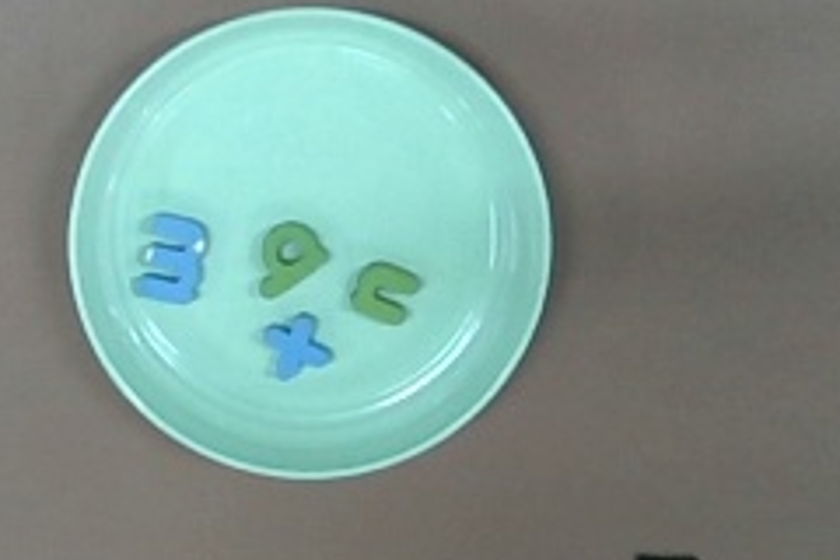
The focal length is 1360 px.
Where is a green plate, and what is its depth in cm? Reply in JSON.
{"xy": [309, 208], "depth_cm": 58.3}
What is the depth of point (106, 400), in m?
0.598
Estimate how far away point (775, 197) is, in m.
0.587
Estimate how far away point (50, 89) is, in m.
0.579
